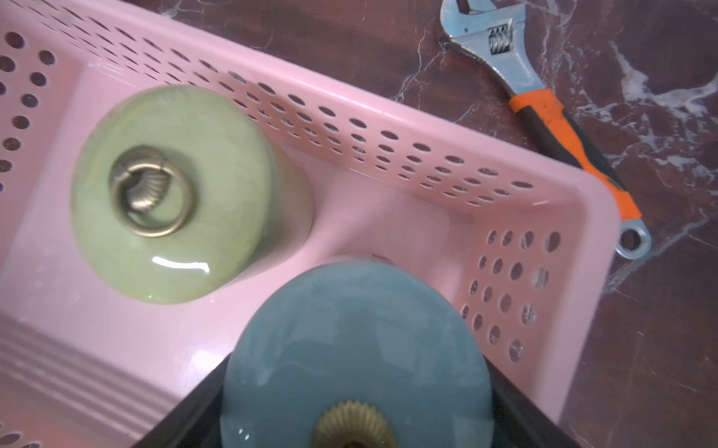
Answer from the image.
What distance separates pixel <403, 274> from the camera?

In camera coordinates, pixel <403, 274> has a depth of 0.076 meters.

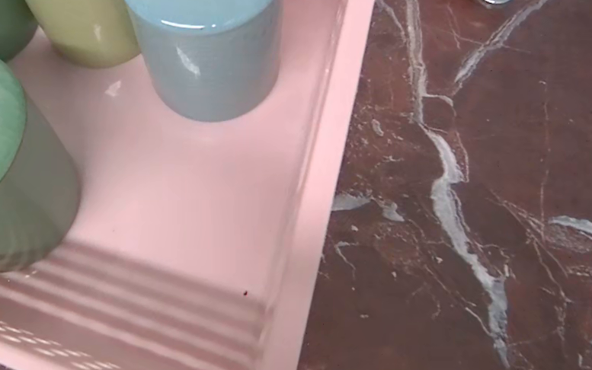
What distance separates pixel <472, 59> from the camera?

In camera coordinates, pixel <472, 59> has a depth of 0.325 meters.

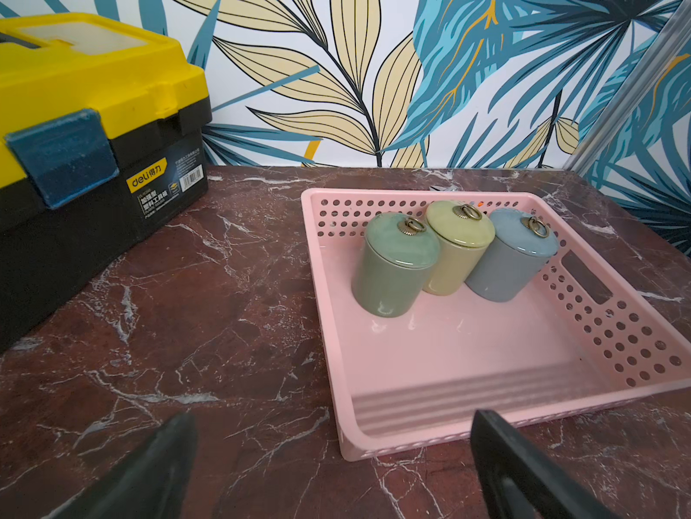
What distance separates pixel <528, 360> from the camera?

In camera coordinates, pixel <528, 360> has a depth of 0.339 meters.

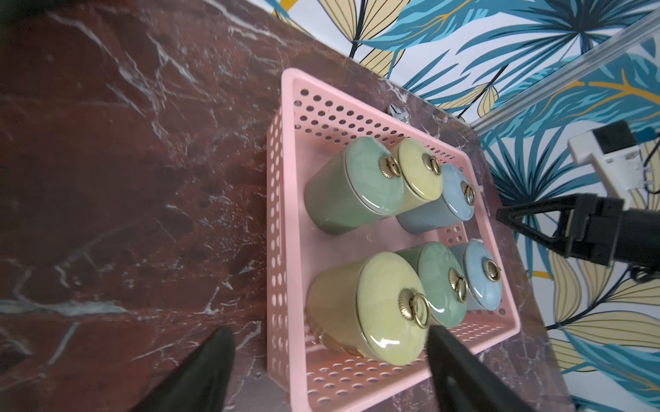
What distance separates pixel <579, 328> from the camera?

In camera coordinates, pixel <579, 328> has a depth of 0.566 meters.

